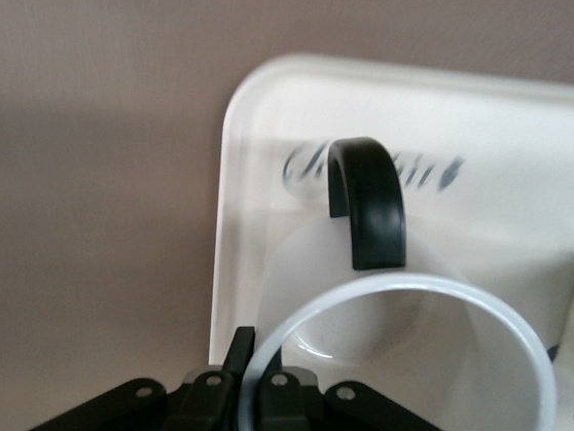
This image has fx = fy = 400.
As the crow flies, the spot at pixel (265, 116) to the black handle at (370, 205) is 0.087 meters.
In camera coordinates, the spot at pixel (423, 7) has a depth of 0.177 meters.
The spot at pixel (261, 407) lies at roughly 0.105 meters from the camera.
